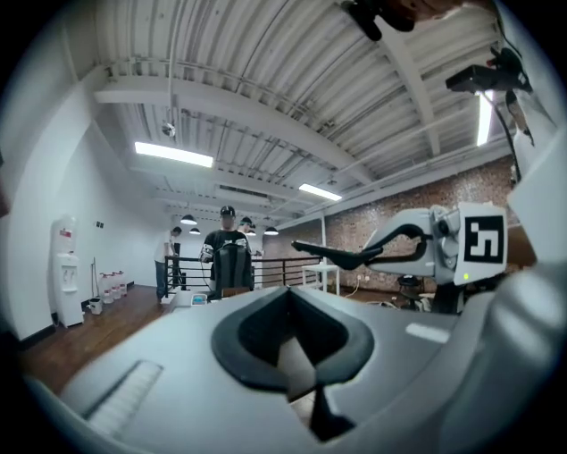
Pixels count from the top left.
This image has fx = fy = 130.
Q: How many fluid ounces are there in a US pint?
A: There are 16 US fluid ounces in a US pint.
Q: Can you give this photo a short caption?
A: Robot's view of a loft-style workspace
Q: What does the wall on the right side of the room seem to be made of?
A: It seems to be made of brick.
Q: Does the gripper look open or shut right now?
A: The black jaws at the front look open, with a gap between them.
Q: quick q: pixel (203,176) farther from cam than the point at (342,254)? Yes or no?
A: yes
